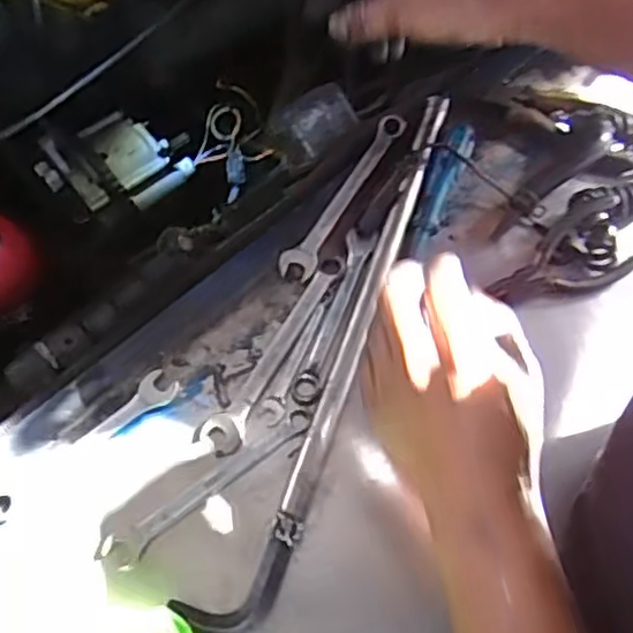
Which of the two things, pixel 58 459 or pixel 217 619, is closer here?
pixel 217 619

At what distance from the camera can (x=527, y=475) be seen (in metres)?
0.380

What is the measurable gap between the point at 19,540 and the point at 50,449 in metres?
0.060

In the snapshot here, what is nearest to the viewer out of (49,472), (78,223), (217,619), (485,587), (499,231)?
(485,587)

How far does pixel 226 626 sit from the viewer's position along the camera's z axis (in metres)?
0.457

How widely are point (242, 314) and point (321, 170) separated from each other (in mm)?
152

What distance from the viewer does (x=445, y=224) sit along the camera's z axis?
0.577 metres

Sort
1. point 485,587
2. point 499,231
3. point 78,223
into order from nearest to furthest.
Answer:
1. point 485,587
2. point 499,231
3. point 78,223

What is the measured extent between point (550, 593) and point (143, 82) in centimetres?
72.1

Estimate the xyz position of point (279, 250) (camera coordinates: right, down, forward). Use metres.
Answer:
(-0.028, -0.051, 0.570)

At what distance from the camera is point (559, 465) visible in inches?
19.91

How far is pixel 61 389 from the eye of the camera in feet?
1.765

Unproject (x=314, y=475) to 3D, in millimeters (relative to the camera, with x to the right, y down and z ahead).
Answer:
(-1, 106, 504)

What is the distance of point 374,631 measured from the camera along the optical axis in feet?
1.568

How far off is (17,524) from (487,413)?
32.1 centimetres

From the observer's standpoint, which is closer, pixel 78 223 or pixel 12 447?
pixel 12 447

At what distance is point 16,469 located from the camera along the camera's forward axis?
51.5 cm

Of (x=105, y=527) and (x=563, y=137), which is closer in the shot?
(x=105, y=527)

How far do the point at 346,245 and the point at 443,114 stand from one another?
143 millimetres

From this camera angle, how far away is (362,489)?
0.511 meters

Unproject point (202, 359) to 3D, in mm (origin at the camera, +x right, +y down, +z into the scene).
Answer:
(-83, 31, 546)

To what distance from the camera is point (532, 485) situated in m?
0.381

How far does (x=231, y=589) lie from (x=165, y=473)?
0.289 ft
